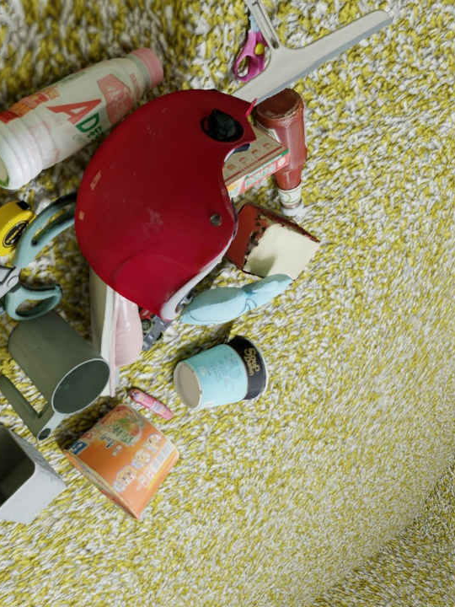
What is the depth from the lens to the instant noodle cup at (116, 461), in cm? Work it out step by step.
Edges: (91, 427), (157, 489)
Real size parallel to the image plane: about 13.4 cm
Size in pixels = sqrt((157 - 91)^2 + (489 - 427)^2) = 91 px
Focal length: about 770 px
Distance from the camera = focal length * real size / size in pixels = 770 * 13.4 / 91 = 113.4 cm
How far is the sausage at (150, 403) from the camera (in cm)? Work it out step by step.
Edges: (128, 389), (173, 416)
Real size parallel to the image plane: about 8.2 cm
Size in pixels = sqrt((173 - 128)^2 + (416 - 389)^2) = 52 px
Distance from the camera = focal length * real size / size in pixels = 770 * 8.2 / 52 = 121.4 cm
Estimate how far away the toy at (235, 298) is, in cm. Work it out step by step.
Edges: (181, 313), (285, 290)
Real size parallel to the image plane: about 15.1 cm
Size in pixels = sqrt((285 - 181)^2 + (313 - 290)^2) = 107 px
Distance from the camera = focal length * real size / size in pixels = 770 * 15.1 / 107 = 108.7 cm
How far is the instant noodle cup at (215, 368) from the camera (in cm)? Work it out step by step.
Edges: (177, 396), (263, 357)
Real size parallel to the image plane: about 14.8 cm
Size in pixels = sqrt((263 - 177)^2 + (396 - 357)^2) = 94 px
Distance from the camera = focal length * real size / size in pixels = 770 * 14.8 / 94 = 121.2 cm
